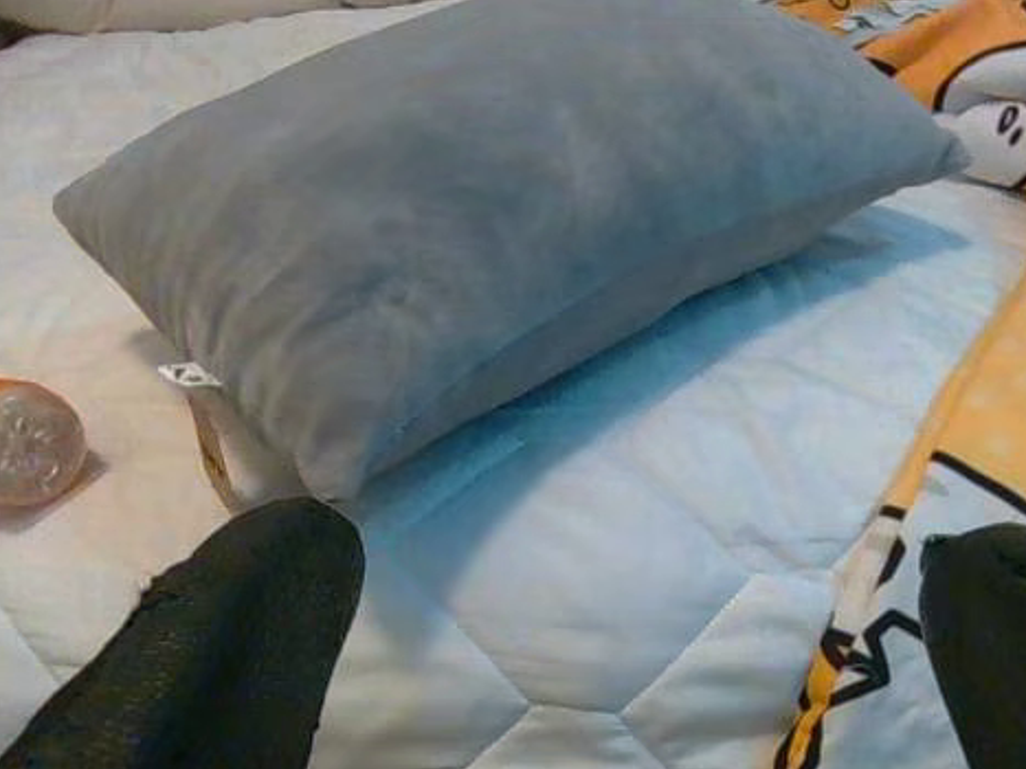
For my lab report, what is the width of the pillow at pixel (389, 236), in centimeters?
Roughly 16.7 centimeters.
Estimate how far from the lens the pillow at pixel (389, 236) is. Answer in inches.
Roughly 12.6 inches.
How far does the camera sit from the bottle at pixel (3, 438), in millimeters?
Roughly 385 millimeters.
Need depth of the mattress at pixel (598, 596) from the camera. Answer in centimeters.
Roughly 36.8 centimeters.
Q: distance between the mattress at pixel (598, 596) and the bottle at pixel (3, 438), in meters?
Roughly 0.261 meters.
